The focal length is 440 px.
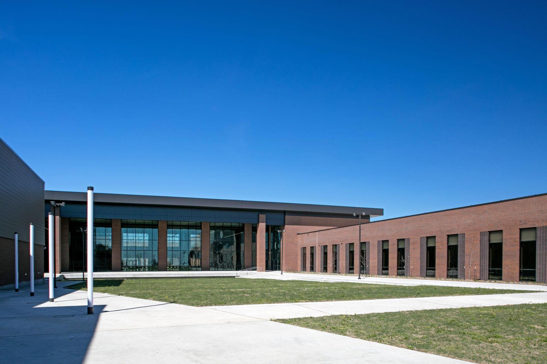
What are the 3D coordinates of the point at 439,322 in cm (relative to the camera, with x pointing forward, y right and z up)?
(1153, 433, -368)

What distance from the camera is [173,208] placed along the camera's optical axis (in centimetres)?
6744

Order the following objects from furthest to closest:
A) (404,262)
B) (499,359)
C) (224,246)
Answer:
(224,246) → (404,262) → (499,359)

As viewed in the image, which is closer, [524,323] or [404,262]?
[524,323]

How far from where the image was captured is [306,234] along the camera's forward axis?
69875 mm

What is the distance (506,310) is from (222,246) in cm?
6139

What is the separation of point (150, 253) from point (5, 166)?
129 feet

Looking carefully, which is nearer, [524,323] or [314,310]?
[524,323]

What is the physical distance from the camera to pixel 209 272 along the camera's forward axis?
209ft

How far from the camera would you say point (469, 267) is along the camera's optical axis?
122ft

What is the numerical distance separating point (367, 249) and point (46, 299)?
39.7 metres

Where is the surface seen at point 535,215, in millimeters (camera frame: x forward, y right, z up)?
(31672, 18815, -2417)

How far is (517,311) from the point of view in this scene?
1380 centimetres

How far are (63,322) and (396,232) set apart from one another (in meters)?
40.8

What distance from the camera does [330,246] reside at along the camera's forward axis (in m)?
62.3

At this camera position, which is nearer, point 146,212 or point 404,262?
point 404,262

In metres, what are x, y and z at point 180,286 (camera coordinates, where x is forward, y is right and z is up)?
(30.78, -6.46, -7.30)

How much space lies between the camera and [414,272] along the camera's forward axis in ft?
145

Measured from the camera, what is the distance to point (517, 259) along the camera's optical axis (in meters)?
32.8

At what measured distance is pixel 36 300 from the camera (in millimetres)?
20047

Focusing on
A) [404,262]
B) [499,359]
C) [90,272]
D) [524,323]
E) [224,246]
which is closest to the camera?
[499,359]

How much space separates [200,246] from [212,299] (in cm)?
5392

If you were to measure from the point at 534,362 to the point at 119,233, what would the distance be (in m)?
65.3
